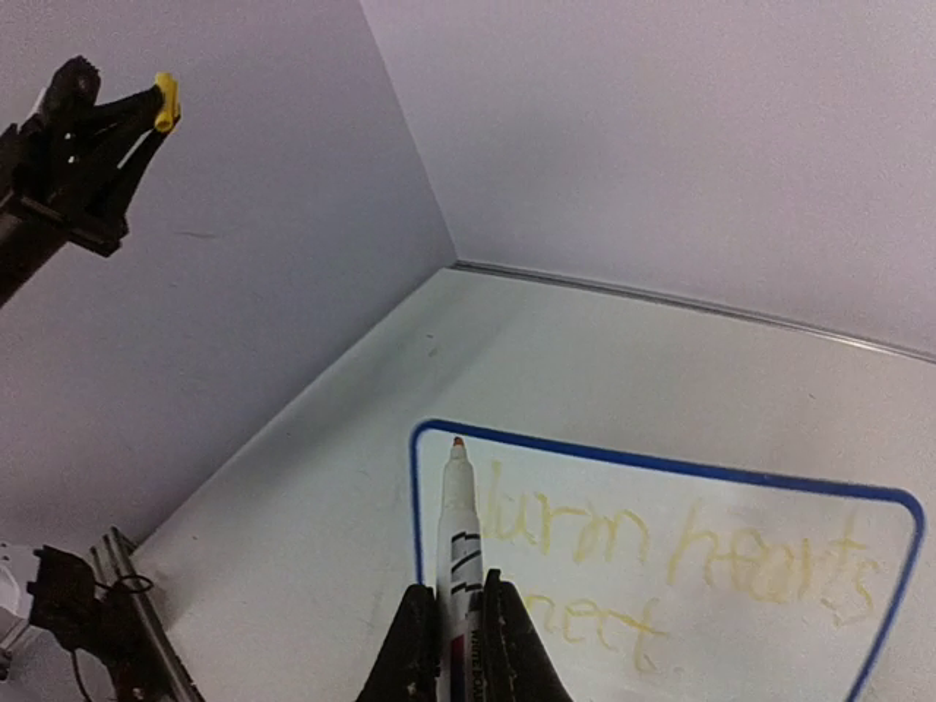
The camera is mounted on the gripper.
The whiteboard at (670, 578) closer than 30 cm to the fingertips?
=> Yes
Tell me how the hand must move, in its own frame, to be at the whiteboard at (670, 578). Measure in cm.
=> Go 11.2 cm right, 12.6 cm down and 9.5 cm forward.
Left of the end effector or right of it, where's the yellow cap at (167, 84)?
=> left
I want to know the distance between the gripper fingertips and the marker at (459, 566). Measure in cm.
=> It's 0.9 cm.
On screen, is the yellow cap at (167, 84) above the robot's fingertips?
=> Yes.
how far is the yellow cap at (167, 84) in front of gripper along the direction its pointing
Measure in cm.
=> Looks like 21.8 cm.
